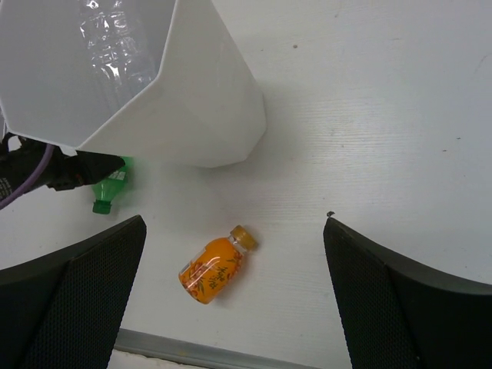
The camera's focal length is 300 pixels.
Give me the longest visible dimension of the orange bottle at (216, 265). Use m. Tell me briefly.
Looks like 0.118 meters.
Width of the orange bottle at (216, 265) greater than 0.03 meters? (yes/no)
yes
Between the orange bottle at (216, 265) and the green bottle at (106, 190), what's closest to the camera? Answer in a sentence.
The orange bottle is nearer the lens.
